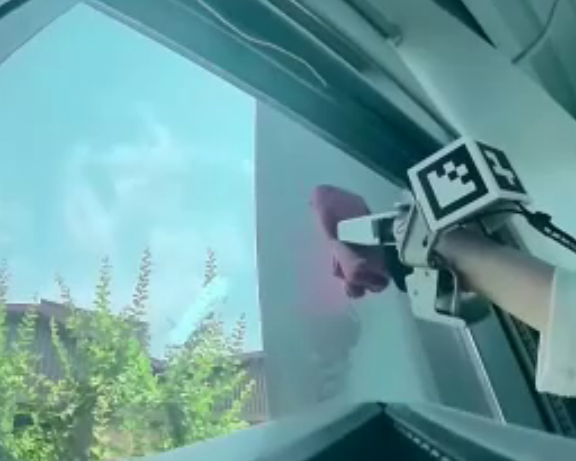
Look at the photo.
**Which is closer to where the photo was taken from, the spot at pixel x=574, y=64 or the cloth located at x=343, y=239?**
the cloth located at x=343, y=239

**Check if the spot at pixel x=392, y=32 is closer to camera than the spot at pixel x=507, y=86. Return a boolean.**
false

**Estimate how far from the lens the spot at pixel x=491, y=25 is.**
110.9 cm

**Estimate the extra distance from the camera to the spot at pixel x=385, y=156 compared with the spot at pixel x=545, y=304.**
39.6 cm

